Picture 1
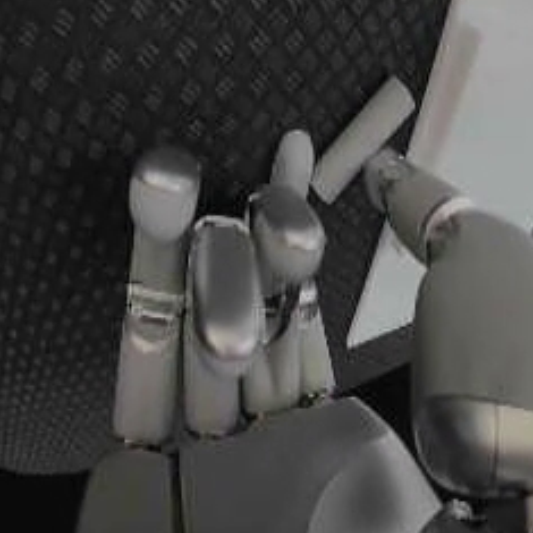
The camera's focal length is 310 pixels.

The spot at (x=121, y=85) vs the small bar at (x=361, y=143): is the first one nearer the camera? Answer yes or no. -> yes
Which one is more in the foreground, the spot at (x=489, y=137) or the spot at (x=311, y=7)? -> the spot at (x=311, y=7)
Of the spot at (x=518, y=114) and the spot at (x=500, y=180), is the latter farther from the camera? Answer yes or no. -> yes
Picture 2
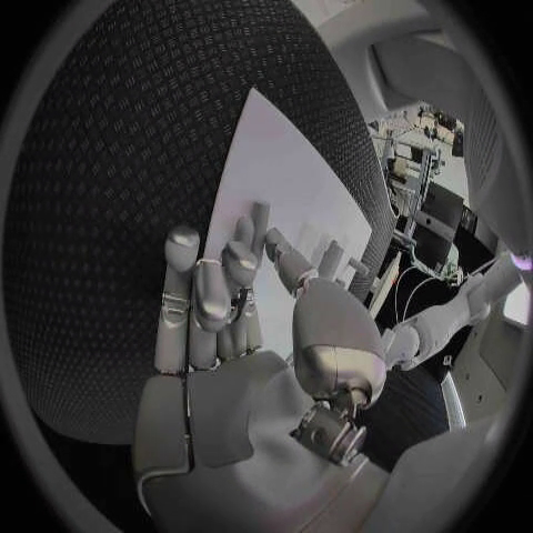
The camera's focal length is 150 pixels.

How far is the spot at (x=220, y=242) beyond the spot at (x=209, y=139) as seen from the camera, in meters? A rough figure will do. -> roughly 0.03 metres
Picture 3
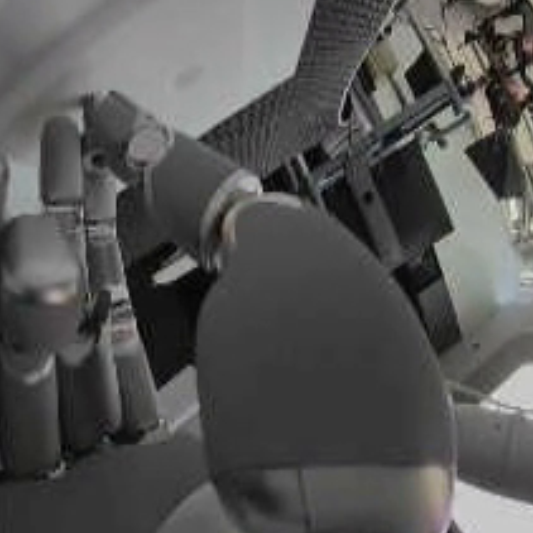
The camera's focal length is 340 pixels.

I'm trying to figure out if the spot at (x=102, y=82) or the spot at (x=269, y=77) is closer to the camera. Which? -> the spot at (x=102, y=82)
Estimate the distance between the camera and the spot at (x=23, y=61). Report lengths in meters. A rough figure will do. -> roughly 0.08 metres
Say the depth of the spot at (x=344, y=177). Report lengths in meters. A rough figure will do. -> roughly 1.21 metres
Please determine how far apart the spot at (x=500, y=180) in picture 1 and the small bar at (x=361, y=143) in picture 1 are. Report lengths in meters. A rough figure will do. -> roughly 0.13 metres
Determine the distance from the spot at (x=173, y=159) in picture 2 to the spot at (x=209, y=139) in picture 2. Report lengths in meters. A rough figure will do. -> roughly 0.03 metres
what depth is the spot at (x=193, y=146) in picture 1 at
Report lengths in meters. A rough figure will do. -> roughly 0.11 metres
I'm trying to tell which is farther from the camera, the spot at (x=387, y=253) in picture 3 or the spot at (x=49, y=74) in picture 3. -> the spot at (x=387, y=253) in picture 3
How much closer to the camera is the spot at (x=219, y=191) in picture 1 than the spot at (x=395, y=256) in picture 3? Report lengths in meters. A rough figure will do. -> 1.07 metres
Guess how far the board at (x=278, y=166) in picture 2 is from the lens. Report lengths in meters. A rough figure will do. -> roughly 0.13 metres
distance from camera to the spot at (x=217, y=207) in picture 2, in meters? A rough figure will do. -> roughly 0.11 metres
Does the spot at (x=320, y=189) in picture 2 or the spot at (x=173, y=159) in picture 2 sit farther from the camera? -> the spot at (x=320, y=189) in picture 2
